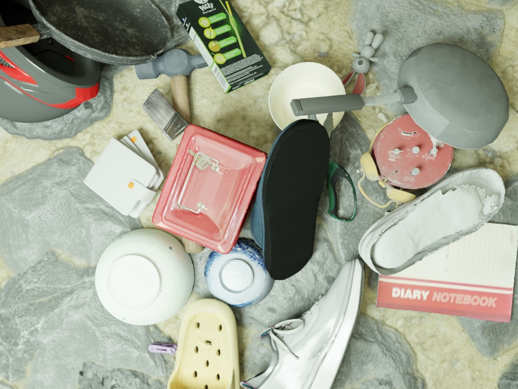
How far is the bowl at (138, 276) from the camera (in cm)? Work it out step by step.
Opposite edges: (94, 276), (194, 276)
Actual span parallel to the image plane ≈ 15.4 cm
Span in the image = 194 - 94 = 100 px
Focal length ≈ 500 px
Distance from the camera = focal length × actual span / span in the image = 500 × 15.4 / 100 = 77.0 cm
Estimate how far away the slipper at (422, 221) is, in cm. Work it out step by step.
Opposite edges: (364, 262), (502, 179)
Actual span parallel to the image plane ≈ 23.6 cm
Span in the image = √((502 - 364)² + (262 - 179)²) = 161 px
Distance from the camera = focal length × actual span / span in the image = 500 × 23.6 / 161 = 73.3 cm
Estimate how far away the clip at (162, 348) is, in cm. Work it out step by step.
Opposite edges: (148, 347), (177, 348)
Actual span parallel to the image plane ≈ 4.6 cm
Span in the image = √((177 - 148)² + (348 - 347)²) = 29 px
Distance from the camera = focal length × actual span / span in the image = 500 × 4.6 / 29 = 79.3 cm
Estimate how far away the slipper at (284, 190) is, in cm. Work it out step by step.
Opposite edges: (303, 119), (273, 279)
Actual span parallel to the image plane ≈ 23.4 cm
Span in the image = √((303 - 273)² + (279 - 119)²) = 163 px
Distance from the camera = focal length × actual span / span in the image = 500 × 23.4 / 163 = 71.8 cm
